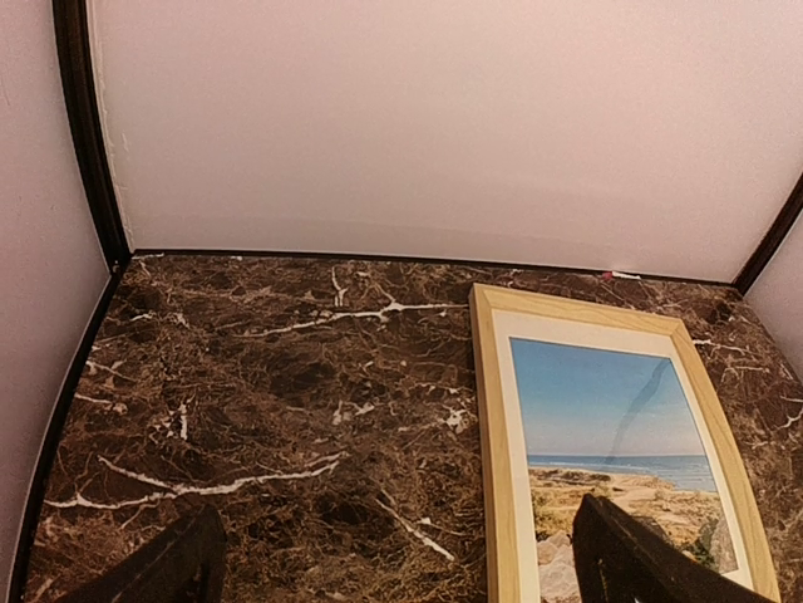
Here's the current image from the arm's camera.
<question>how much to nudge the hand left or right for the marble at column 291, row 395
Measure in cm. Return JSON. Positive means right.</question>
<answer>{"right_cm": -10.1}</answer>
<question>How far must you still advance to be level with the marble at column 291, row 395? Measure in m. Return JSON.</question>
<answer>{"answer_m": 0.274}</answer>
